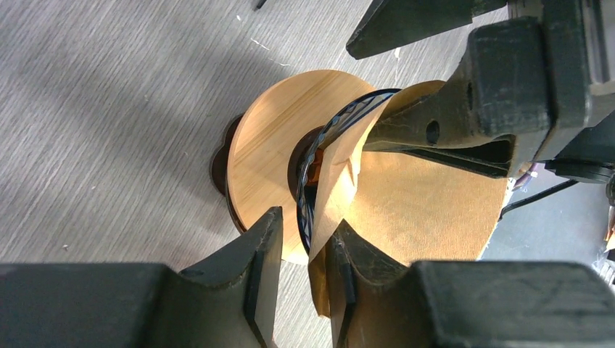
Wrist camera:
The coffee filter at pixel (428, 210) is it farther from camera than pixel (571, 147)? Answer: No
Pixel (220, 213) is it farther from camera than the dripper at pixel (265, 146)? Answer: Yes
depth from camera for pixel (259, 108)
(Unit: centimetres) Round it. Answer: 17
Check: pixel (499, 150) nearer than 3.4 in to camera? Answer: No
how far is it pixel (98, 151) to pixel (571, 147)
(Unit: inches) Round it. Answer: 16
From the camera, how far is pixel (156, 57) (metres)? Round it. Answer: 0.22
